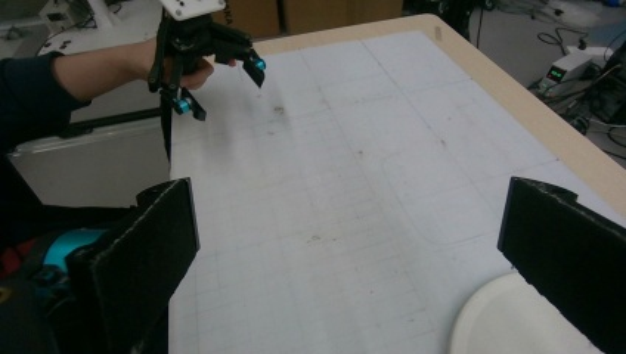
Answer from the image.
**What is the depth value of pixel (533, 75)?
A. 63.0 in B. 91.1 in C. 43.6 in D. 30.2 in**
A

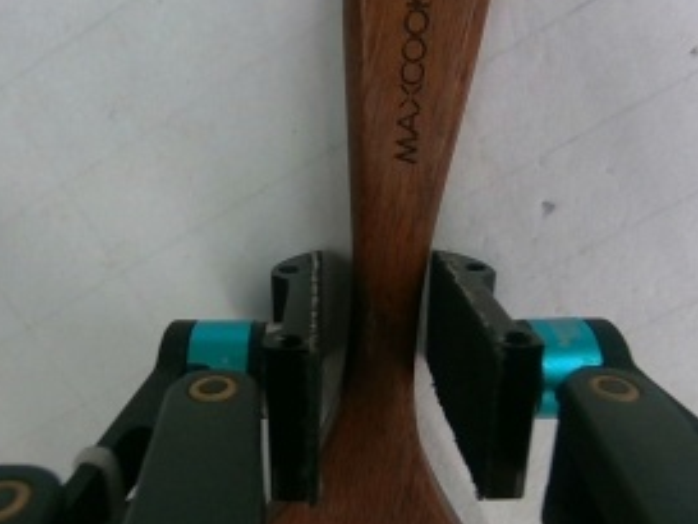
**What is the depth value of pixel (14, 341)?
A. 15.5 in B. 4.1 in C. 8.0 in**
B

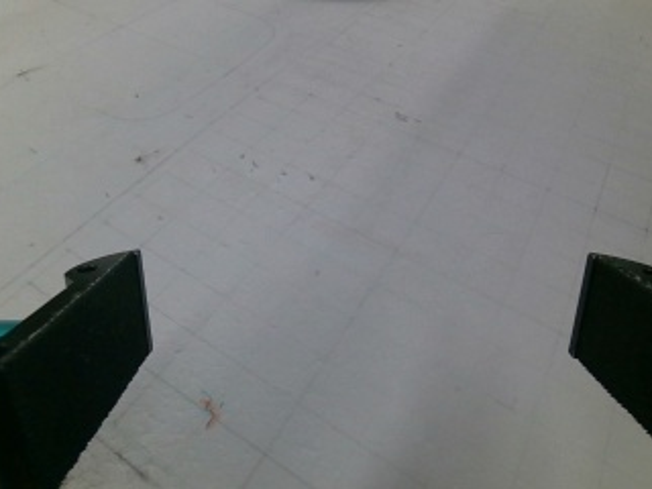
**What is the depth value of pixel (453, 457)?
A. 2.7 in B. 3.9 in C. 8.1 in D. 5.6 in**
D

